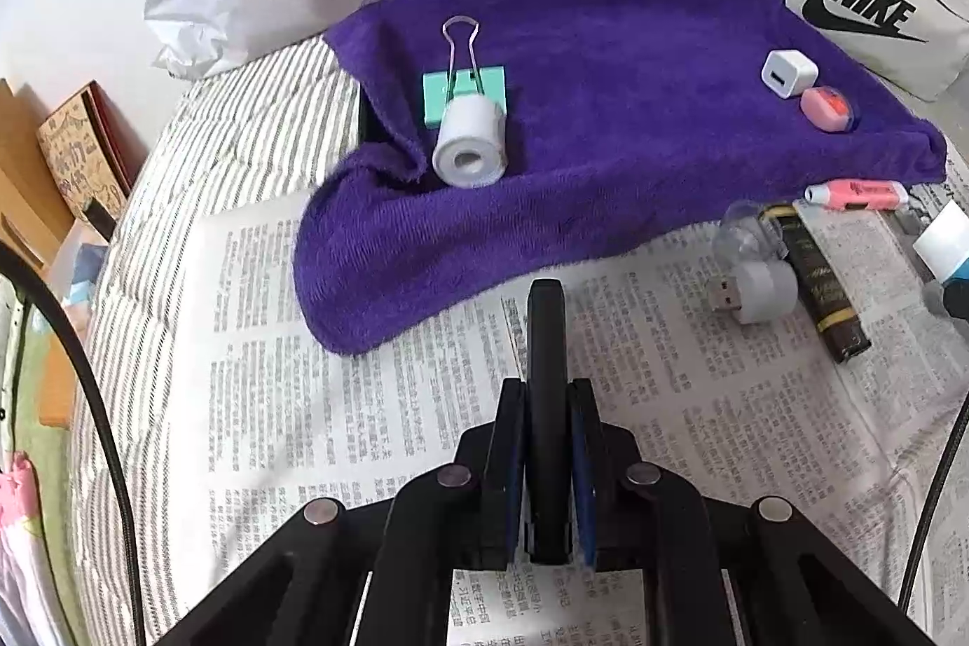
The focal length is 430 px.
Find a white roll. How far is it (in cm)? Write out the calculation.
Pixel: (471, 157)
Edges: (437, 140), (504, 140)
Size in the image = 504 - 437 = 67 px
True size ≈ 2.7 cm
Depth = focal length * true size / size in the image = 430 * 2.7 / 67 = 17.3 cm
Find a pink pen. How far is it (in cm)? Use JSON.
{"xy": [844, 192], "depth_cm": 18.3}
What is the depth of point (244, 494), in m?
0.11
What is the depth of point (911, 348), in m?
0.15
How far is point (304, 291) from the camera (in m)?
0.13
